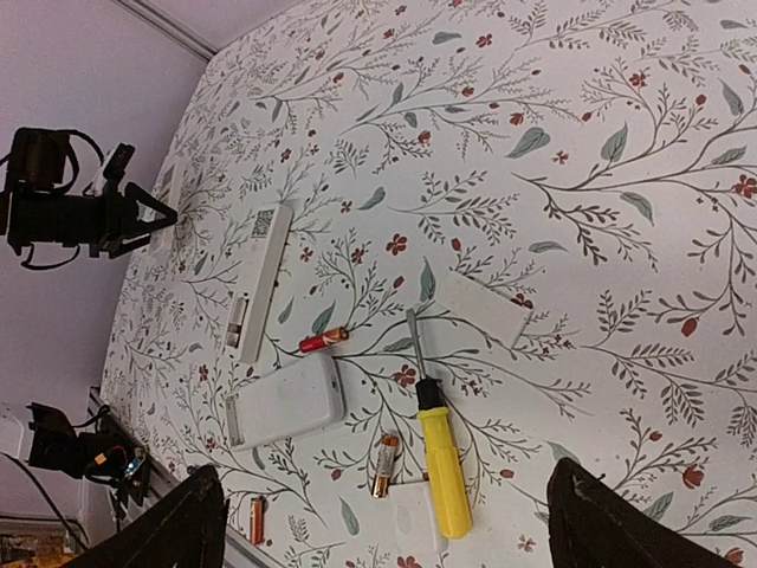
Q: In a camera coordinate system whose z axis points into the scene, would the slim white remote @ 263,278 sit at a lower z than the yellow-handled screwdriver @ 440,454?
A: no
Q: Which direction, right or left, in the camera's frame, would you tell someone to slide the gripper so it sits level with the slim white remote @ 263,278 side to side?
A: left
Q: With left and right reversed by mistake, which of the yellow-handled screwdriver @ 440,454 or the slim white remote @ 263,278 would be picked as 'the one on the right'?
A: the slim white remote
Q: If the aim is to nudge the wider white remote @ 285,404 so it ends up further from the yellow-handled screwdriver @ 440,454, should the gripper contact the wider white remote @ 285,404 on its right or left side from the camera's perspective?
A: right
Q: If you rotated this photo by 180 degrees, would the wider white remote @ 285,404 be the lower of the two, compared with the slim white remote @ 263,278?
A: no
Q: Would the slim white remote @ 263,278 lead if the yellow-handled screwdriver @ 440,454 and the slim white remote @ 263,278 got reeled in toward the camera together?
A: no
